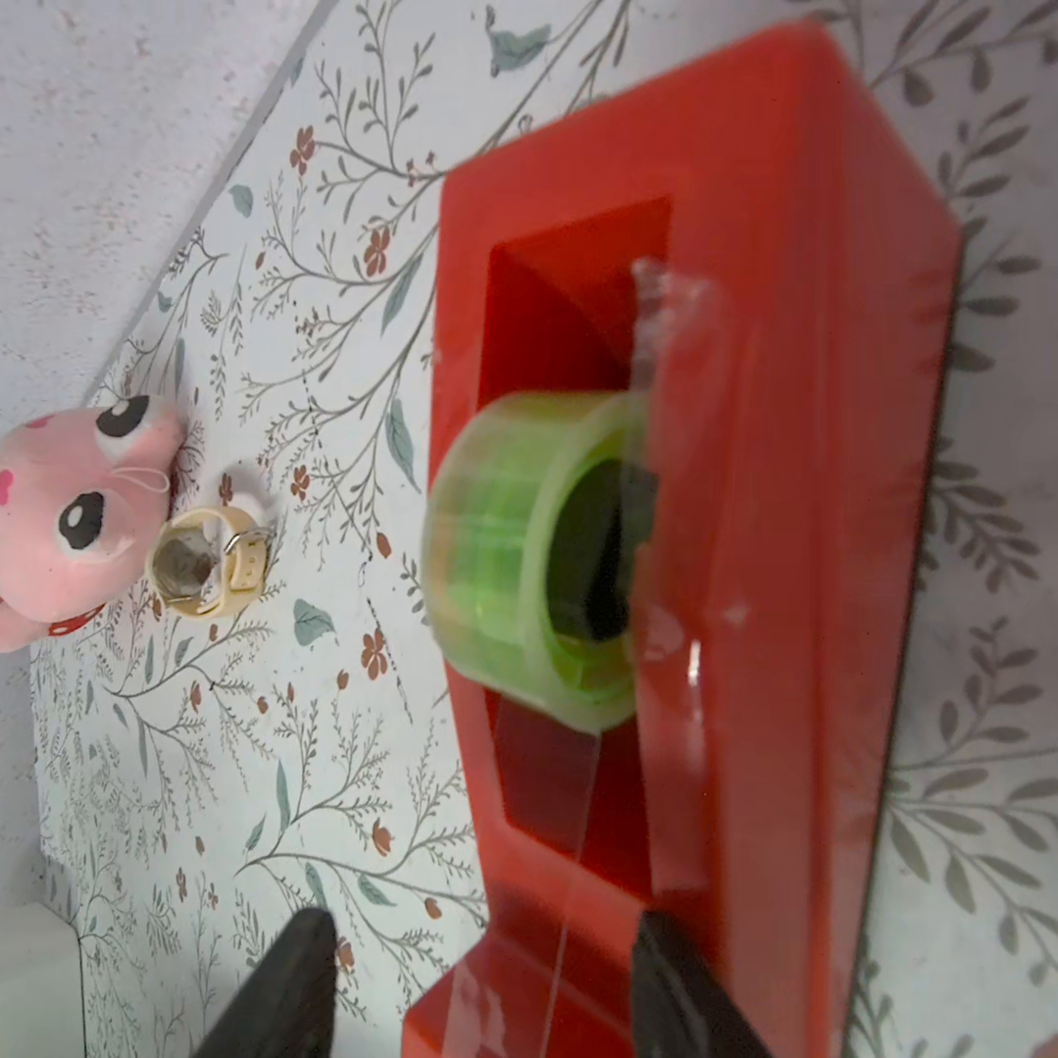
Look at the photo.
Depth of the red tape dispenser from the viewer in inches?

2.9 inches

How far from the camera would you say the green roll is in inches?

3.0 inches

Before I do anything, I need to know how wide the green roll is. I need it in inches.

1.0 inches

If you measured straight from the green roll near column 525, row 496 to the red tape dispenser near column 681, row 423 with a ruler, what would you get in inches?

0.7 inches

